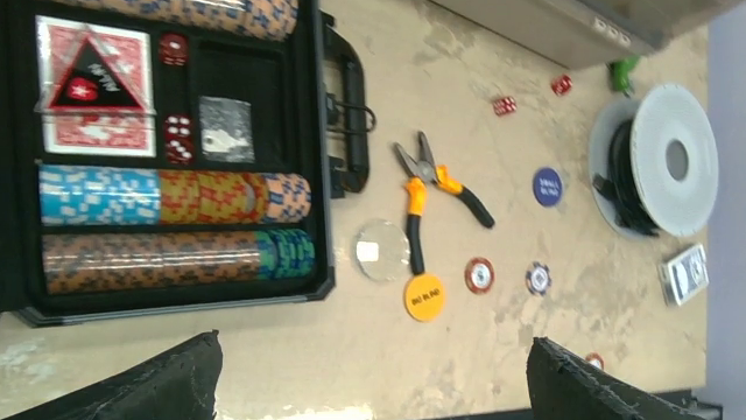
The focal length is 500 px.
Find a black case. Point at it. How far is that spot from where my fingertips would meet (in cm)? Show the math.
Where the fingertips would meet: pixel (374, 344), depth ≈ 14.8 cm
Black case: pixel (261, 71), depth ≈ 42.1 cm
Forward = object depth − fingertip depth = 42.1 − 14.8 = 27.3 cm
Right of the fingertips ≈ -11.0 cm
Down from the fingertips ≈ -18.5 cm
Total distance = √(forward² + right² + down²) = √(27.3² + (-11.0)² + (-18.5)²) = 34.8 cm
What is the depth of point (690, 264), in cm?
74.4
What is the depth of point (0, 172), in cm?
29.1
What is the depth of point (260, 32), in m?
0.395
